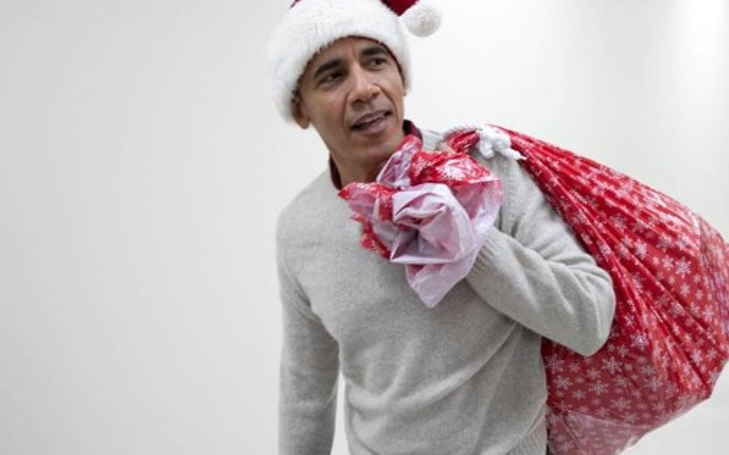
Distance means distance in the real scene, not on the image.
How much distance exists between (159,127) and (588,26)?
257cm

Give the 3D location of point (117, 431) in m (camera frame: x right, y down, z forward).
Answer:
(-0.56, 0.46, 1.84)

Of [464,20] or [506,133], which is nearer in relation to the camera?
[506,133]

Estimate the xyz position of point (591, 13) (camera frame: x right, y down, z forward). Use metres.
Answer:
(1.07, -1.01, 3.81)

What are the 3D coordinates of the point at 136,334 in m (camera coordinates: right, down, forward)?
(-0.52, 0.24, 1.86)

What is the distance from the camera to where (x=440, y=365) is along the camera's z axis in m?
1.15

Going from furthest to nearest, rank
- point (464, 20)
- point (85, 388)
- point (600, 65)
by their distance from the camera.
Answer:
point (600, 65) → point (464, 20) → point (85, 388)

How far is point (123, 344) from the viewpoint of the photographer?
183 cm

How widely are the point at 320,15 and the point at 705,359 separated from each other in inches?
31.1

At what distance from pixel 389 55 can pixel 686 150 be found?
4544mm

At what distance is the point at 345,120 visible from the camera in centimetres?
115

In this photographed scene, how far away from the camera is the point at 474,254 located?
0.99m

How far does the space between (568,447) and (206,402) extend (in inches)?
40.2

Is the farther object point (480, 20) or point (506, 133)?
point (480, 20)

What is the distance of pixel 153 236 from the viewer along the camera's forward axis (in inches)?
73.8

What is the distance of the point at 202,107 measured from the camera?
76.9 inches

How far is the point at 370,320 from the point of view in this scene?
46.0 inches

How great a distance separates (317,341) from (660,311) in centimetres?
55

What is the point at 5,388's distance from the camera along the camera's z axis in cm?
164

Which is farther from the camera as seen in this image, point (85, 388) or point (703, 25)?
point (703, 25)

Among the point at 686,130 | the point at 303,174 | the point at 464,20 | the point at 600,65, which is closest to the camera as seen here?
the point at 303,174

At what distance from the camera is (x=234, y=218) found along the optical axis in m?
2.08

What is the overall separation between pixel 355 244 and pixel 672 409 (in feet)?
1.82
